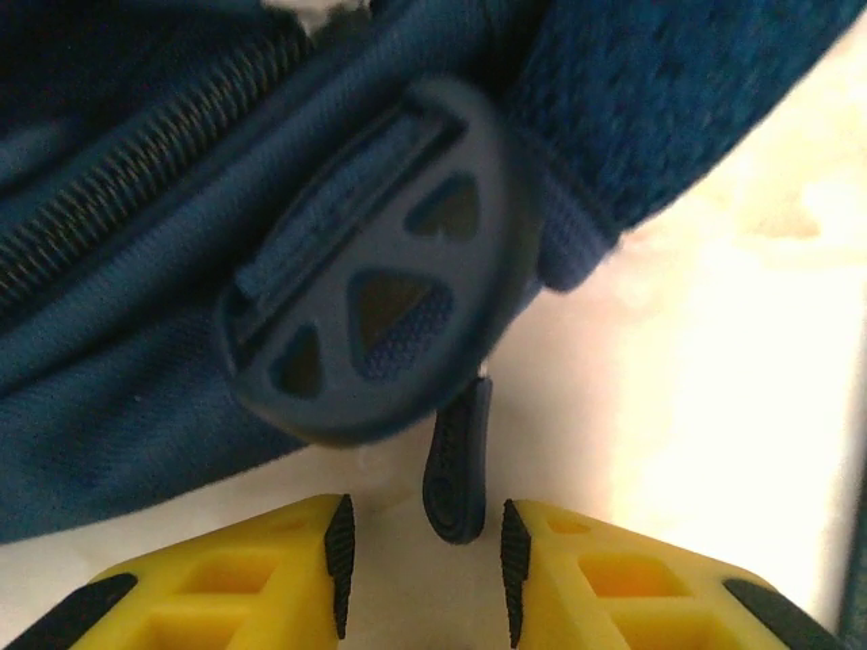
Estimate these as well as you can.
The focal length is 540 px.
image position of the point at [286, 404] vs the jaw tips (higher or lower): higher
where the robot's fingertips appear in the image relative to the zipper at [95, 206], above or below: below
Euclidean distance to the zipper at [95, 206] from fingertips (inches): 3
